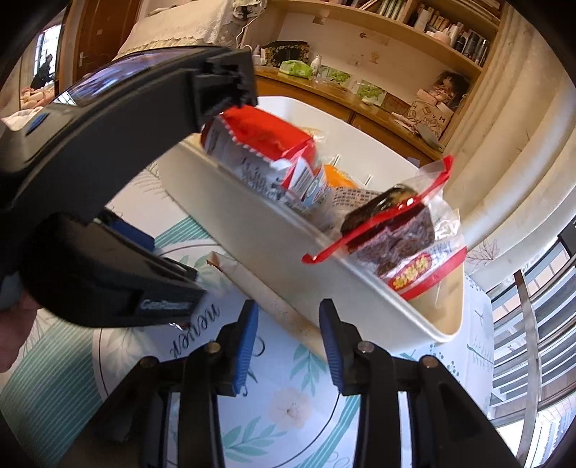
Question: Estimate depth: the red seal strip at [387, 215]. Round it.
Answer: 0.08 m

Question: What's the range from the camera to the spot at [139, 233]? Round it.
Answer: 0.14 m

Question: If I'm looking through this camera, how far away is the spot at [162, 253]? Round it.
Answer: 0.17 m

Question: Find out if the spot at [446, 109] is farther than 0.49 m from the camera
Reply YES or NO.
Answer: YES

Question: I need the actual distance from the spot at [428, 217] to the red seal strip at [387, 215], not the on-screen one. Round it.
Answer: 0.02 m

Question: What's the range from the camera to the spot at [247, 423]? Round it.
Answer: 0.11 m

